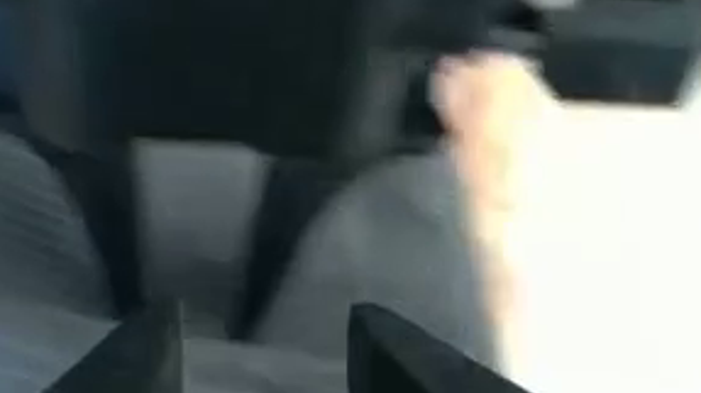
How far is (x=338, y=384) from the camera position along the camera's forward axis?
8.47 inches

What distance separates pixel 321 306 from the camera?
230mm

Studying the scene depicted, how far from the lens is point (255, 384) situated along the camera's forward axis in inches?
7.96

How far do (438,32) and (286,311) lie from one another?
102 mm

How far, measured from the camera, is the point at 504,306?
290mm

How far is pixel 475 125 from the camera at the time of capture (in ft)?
1.143

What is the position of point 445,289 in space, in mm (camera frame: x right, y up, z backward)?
(29, -30, -267)

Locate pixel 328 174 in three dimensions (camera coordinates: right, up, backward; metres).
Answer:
(-0.006, 0.005, -0.178)

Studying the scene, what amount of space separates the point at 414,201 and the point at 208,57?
18.3 centimetres

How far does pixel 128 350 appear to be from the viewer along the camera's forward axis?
0.275 feet

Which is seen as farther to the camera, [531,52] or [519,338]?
[519,338]

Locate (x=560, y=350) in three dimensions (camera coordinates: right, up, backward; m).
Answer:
(0.070, -0.053, -0.293)

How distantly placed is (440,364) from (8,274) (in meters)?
0.143

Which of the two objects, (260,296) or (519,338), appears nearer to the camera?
(260,296)

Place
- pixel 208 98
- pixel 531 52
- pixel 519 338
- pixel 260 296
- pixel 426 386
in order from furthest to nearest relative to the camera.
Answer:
pixel 519 338 → pixel 260 296 → pixel 531 52 → pixel 208 98 → pixel 426 386

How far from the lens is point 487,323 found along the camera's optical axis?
0.276 meters

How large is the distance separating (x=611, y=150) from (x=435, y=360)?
0.325 meters

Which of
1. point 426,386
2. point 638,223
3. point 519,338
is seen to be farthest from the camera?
point 638,223

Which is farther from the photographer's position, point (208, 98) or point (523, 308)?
point (523, 308)

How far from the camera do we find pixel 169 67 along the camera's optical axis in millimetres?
104

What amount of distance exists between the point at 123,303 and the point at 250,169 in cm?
6.7

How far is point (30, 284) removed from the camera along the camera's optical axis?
195 mm

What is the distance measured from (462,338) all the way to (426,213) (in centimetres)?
4.5
